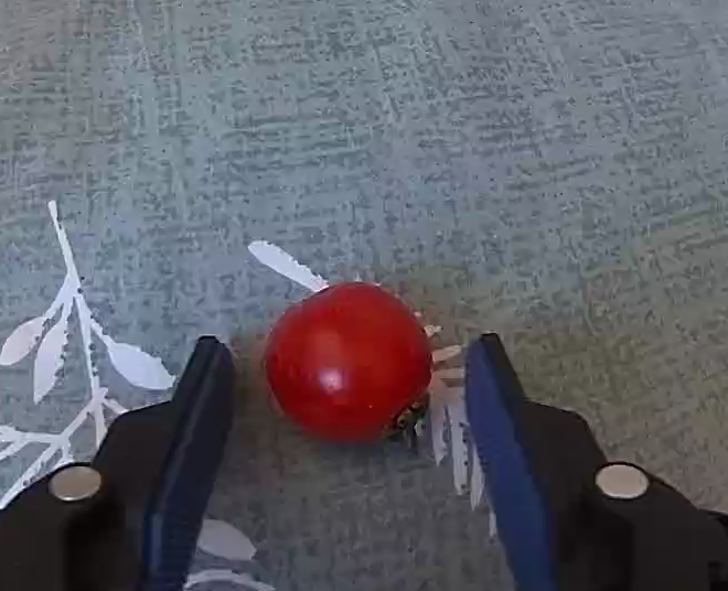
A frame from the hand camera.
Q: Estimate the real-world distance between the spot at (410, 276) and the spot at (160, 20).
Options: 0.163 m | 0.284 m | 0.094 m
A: 0.094 m
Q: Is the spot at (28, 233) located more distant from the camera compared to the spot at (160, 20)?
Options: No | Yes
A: No
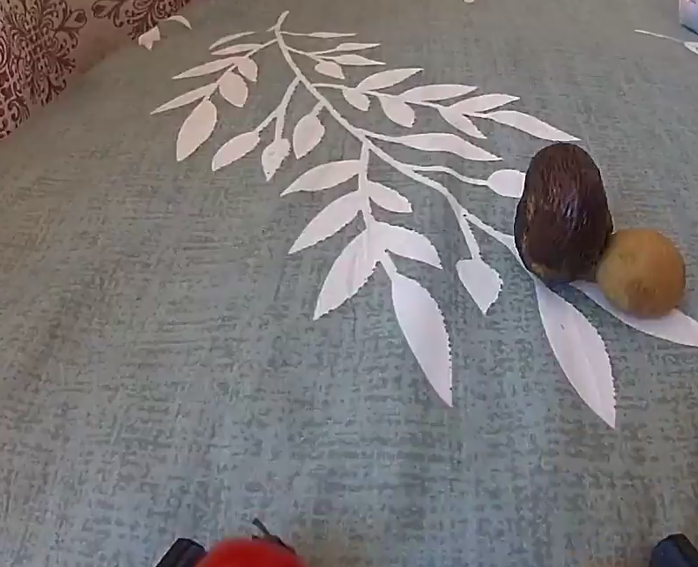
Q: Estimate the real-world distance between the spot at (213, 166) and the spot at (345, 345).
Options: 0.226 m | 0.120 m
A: 0.120 m
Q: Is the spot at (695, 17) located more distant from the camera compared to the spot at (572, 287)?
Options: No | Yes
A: Yes
